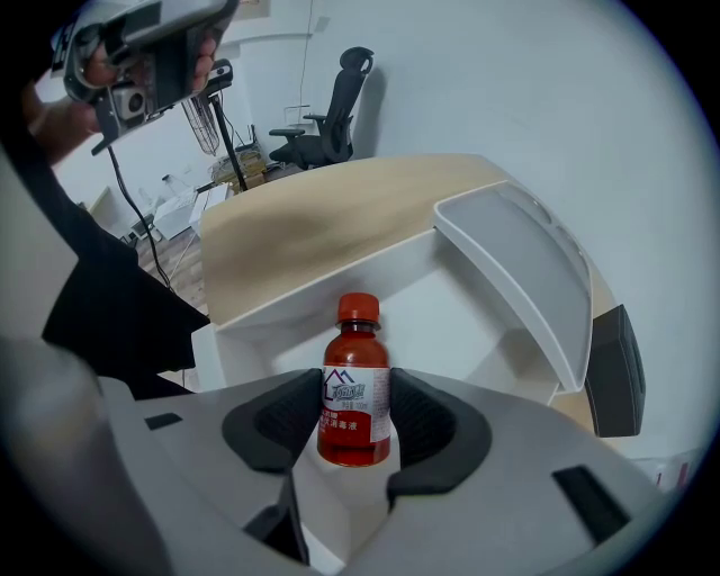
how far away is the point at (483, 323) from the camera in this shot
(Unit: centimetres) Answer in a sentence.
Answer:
The point at (483, 323) sits 15.4 cm from the camera.
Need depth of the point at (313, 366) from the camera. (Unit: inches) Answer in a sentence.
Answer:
The point at (313, 366) sits 5.3 in from the camera.
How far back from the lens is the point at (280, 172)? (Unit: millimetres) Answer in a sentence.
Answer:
In this image, the depth of the point at (280, 172) is roughly 1599 mm.
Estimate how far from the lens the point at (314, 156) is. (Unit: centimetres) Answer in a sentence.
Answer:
The point at (314, 156) is at a depth of 102.2 cm.
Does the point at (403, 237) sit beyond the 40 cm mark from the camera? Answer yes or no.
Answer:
no
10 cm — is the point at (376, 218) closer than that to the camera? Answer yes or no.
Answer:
no
